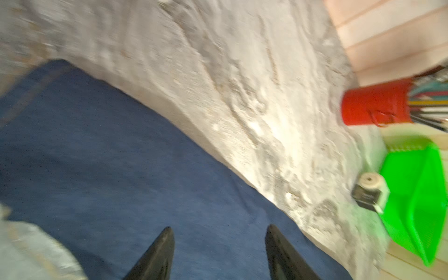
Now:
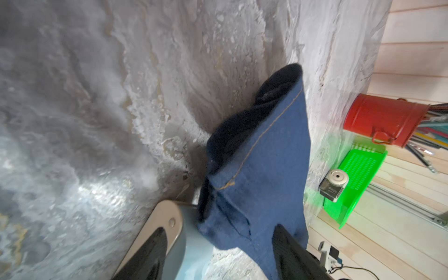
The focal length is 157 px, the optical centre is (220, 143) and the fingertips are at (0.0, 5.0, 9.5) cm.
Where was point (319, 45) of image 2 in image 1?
[256, 58]
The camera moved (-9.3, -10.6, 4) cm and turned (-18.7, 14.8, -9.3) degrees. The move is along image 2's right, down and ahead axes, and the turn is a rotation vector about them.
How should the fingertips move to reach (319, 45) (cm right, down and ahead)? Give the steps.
Same point in image 1: (256, 58)
Lens distortion: small
Corrected for the turn = (256, 58) rotated by (18.7, -14.8, 9.3) degrees = (240, -14)
Disparity in x = 240 - 319 = -79 px
Pixels from centre = 240 - 220 = 20 px
Depth = (focal length * move right - pixels from centre * move ahead) / disparity = (157 * (-9.3) - 20 * 4) / (-79) = (-1460.1 - 80) / (-79) = -1540.1 / (-79) = 19.5 cm
Right of the camera: about 12.4 cm
Down from the camera: about -11.4 cm
From the fingertips = (right, down, depth) - fingertips = (12.4, -11.4, 19.5) - (0.0, 5.0, 9.5) = (12.4, -16.4, 10.0) cm
Between the fingers? no
